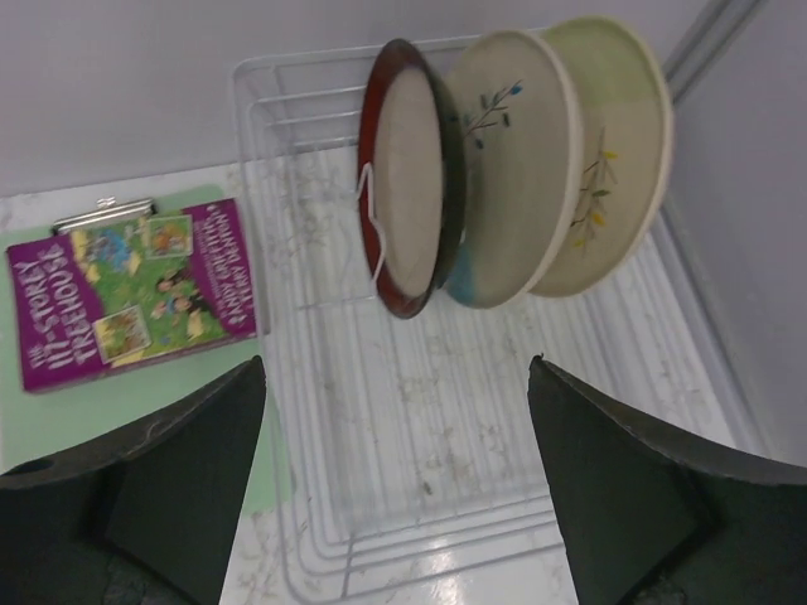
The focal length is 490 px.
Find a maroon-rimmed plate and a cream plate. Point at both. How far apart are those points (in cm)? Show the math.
Maroon-rimmed plate: at (410, 132), depth ~ 36.7 cm
Cream plate: at (511, 87), depth ~ 35.0 cm
Offset across the image ~ 7.7 cm
Depth offset = 36.7 - 35.0 = 1.7 cm
Total distance = sqrt(offset across the image**2 + depth offset**2) = sqrt(7.7**2 + 1.7**2) = 7.9 cm
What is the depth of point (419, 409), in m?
0.430
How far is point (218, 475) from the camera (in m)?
0.112
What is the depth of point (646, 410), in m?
0.441
